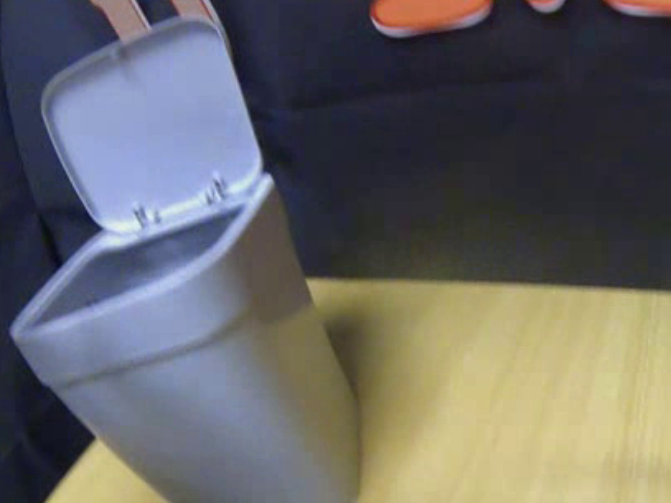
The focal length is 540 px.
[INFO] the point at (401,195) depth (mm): 504
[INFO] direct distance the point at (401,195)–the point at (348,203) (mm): 62
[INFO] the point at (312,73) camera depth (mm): 463
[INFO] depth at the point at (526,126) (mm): 396
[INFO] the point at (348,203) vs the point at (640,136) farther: point at (348,203)
